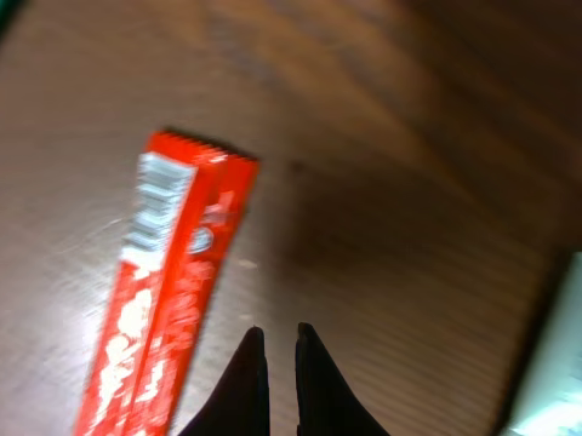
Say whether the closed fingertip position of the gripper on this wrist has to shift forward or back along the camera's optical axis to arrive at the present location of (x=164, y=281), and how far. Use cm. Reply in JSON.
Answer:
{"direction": "forward", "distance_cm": 2.4}

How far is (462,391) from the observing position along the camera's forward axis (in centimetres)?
13.9

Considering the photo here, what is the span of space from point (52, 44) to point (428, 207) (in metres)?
0.131

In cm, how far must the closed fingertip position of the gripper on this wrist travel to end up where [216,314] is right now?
4.2

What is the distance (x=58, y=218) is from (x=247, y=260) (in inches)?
2.51

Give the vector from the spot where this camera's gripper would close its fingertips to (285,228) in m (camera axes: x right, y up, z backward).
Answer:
(0.003, 0.031, -0.034)

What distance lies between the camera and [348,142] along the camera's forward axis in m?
0.127

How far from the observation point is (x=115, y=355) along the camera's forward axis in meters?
0.122

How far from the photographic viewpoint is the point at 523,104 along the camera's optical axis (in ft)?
0.423

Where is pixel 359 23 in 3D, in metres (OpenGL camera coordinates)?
(0.021, 0.061, -0.124)

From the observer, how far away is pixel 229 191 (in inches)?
4.82

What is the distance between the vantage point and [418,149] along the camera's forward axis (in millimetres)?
129

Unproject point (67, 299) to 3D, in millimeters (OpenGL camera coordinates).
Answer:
(-75, -28, -128)

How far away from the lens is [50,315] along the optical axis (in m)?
0.129

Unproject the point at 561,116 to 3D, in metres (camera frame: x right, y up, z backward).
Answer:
(0.087, 0.033, -0.130)

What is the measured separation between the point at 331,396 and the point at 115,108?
0.107 metres

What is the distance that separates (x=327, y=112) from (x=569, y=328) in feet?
0.325

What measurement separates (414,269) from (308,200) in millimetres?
42

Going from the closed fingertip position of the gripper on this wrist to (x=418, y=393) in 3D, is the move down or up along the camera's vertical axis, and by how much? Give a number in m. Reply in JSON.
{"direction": "down", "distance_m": 0.026}

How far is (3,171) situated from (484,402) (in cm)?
18.1

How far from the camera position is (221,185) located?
0.398ft

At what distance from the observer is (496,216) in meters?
0.132
